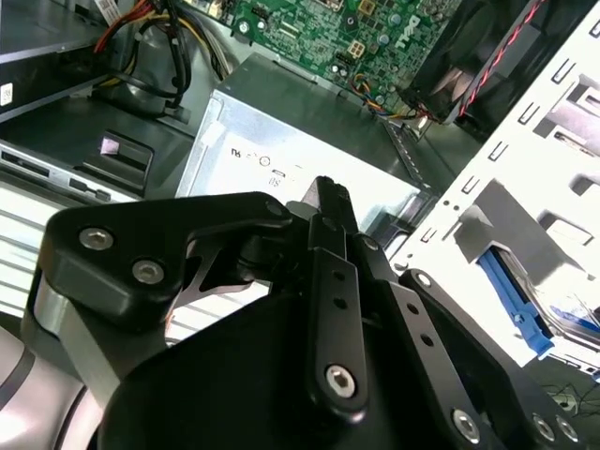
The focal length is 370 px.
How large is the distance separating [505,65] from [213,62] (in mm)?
218

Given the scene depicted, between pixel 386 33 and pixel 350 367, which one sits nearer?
pixel 350 367

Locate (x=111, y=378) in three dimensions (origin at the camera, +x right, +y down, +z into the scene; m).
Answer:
(-0.033, 0.027, 0.064)

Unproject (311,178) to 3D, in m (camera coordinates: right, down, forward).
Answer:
(0.007, -0.026, 0.220)

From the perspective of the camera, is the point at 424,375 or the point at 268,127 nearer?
the point at 424,375

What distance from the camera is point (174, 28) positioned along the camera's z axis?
29.8 centimetres

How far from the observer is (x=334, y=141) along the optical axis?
0.719 feet

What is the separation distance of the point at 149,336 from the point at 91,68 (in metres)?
0.297

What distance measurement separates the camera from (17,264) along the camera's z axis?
0.252 metres

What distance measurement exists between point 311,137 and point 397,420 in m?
0.162

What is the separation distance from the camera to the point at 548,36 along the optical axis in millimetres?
172

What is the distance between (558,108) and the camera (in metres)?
0.339

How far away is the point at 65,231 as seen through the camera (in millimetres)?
73

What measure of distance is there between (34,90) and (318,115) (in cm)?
18.5

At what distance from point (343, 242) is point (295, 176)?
0.365ft

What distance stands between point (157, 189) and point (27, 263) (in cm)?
10.2

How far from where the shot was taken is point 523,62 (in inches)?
7.07

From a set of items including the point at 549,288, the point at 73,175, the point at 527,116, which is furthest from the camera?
the point at 549,288

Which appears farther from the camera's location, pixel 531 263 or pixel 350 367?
pixel 531 263

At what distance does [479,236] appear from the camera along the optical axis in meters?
0.392

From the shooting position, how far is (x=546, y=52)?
0.562 feet

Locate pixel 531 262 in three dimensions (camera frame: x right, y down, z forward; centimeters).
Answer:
(18.4, 3.2, 29.1)

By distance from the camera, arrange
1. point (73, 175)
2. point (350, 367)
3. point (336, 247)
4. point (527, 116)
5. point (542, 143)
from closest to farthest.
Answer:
point (350, 367) < point (336, 247) < point (527, 116) < point (73, 175) < point (542, 143)
